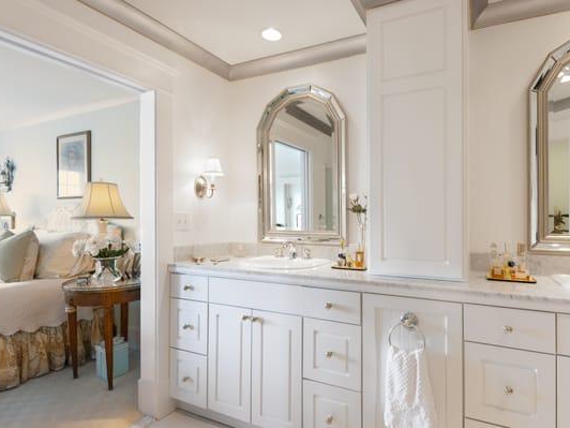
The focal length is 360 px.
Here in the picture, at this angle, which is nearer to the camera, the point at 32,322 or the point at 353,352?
the point at 353,352

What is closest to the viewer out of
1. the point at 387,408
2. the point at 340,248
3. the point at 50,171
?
the point at 387,408

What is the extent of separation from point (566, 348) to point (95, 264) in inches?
124

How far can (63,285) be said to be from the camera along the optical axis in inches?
104

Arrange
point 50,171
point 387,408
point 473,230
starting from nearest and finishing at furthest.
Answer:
point 387,408 → point 473,230 → point 50,171

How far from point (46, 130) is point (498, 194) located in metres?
4.43

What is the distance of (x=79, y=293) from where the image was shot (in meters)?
2.46

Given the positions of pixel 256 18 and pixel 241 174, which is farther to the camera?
pixel 241 174

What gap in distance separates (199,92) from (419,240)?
1.82 metres

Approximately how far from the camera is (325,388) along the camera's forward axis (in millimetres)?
1760

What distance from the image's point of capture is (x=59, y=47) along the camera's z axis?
1.71 metres

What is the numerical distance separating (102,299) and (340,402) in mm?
1716

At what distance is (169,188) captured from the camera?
7.56 ft

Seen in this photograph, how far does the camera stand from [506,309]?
1.40 m

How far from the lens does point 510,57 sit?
1.91 meters

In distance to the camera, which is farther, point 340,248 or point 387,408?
point 340,248

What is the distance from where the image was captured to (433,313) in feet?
5.02

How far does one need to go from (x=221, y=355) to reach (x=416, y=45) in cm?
197

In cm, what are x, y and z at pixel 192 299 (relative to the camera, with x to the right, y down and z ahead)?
(-57, 53, 221)

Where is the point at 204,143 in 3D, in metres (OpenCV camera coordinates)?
(-0.58, -0.51, 2.58)

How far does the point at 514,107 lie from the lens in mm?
1902

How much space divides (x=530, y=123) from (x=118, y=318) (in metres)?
3.45

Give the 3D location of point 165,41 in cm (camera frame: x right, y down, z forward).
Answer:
(-75, -108, 225)
